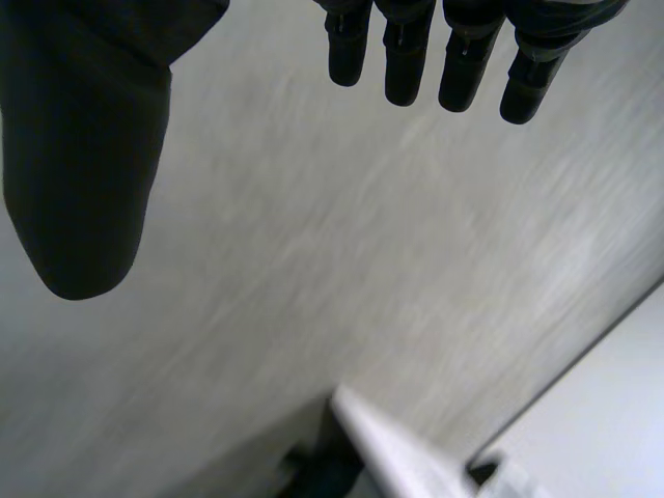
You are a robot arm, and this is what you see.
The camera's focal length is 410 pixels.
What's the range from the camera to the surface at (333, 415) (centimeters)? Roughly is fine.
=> Roughly 119cm.
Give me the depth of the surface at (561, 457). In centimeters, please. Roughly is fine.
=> Depth: 158cm.
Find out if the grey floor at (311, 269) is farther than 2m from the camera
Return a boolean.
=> False
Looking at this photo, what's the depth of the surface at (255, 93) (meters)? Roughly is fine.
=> The surface at (255, 93) sits about 0.68m away.
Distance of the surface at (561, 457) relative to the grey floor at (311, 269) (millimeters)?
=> I'd say 1399mm.
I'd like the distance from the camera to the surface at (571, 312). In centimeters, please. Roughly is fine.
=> The surface at (571, 312) sits about 158cm away.
